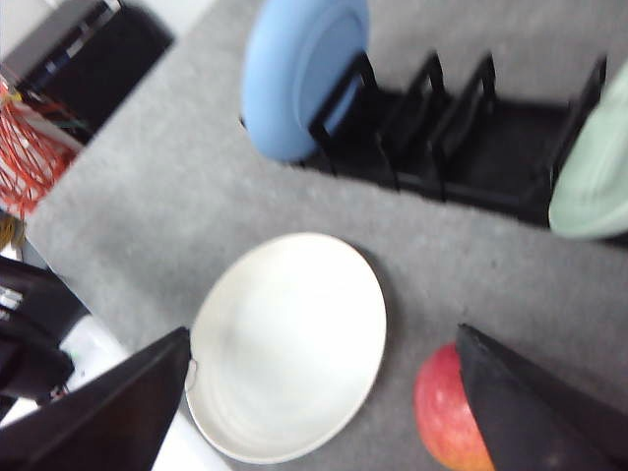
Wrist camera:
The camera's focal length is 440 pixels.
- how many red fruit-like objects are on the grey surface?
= just one
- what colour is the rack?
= black
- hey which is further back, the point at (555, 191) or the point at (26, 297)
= point at (26, 297)
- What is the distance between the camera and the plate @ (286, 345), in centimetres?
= 41
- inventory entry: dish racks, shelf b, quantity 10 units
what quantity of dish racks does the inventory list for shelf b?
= 10 units
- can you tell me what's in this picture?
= a gripper's dark fingers reach over a grey surface with a pale round dish, a shiny red and yellow fruit-like object, and a rack holding more dishes.
